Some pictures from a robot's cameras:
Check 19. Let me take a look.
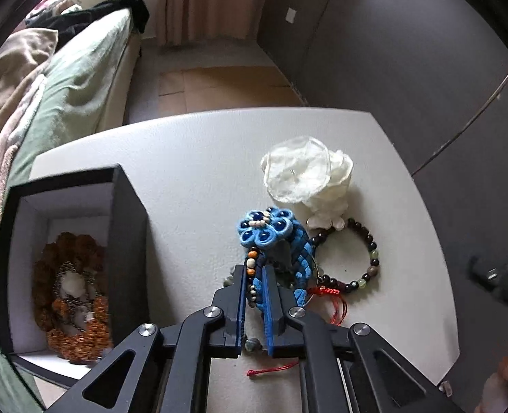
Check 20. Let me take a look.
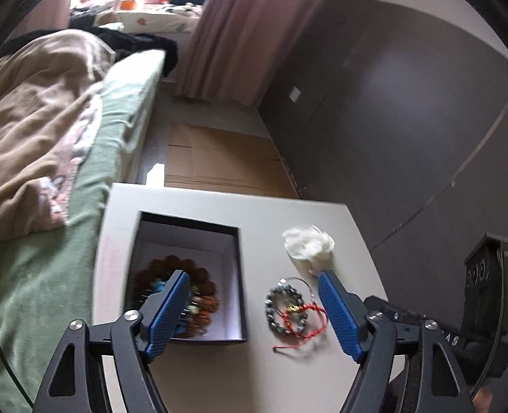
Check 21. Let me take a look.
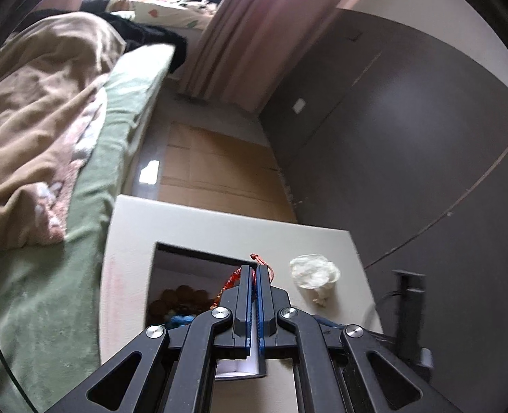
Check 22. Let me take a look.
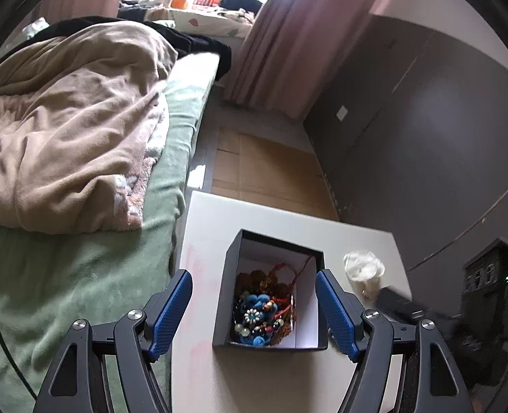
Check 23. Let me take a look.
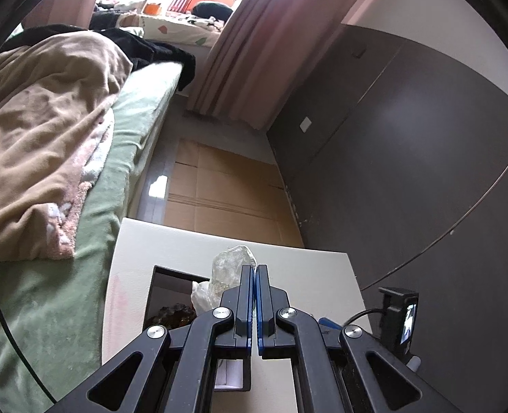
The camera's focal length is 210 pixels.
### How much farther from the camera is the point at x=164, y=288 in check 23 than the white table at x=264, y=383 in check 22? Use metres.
0.051 m.

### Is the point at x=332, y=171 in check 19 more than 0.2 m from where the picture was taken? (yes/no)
No.

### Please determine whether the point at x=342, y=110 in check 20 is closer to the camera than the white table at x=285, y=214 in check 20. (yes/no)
No.

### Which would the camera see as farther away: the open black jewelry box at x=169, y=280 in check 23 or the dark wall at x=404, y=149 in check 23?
The dark wall.

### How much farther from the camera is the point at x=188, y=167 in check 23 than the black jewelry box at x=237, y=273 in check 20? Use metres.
0.868 m.

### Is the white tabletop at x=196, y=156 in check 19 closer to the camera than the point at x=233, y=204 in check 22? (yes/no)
Yes.

